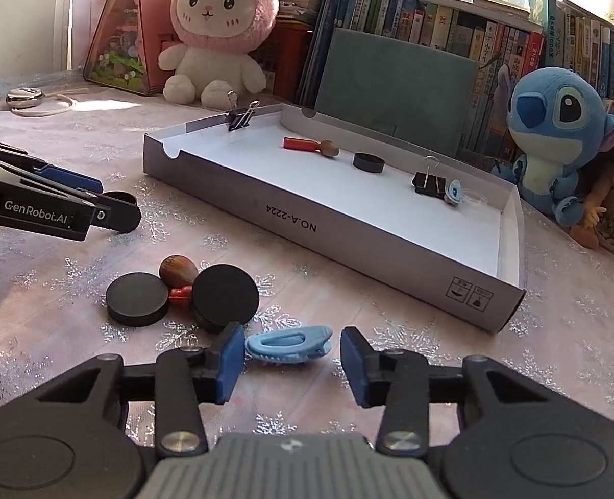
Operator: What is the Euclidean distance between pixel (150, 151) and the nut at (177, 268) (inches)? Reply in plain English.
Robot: Close to 5.7 inches.
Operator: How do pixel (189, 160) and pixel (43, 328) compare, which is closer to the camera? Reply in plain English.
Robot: Pixel (43, 328) is nearer the lens.
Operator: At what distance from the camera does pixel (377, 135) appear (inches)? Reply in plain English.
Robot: 16.7 inches, roughly.
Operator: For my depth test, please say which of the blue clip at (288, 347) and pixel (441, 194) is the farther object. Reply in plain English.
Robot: Pixel (441, 194) sits farther back.
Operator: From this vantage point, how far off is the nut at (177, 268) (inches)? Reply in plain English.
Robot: Approximately 7.5 inches.
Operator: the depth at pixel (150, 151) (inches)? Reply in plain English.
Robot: Close to 11.3 inches.
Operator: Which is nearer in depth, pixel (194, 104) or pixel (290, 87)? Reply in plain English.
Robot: That's pixel (194, 104).
